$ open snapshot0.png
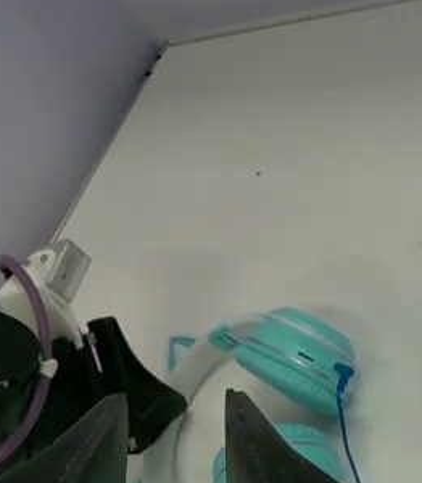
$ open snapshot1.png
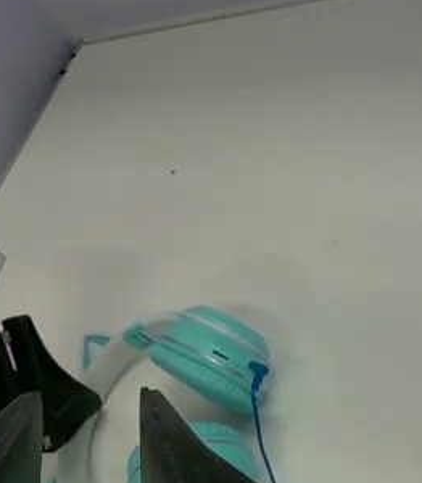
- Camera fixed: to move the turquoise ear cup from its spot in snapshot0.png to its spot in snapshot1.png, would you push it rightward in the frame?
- no
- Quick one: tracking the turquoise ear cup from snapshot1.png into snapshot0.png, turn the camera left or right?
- right
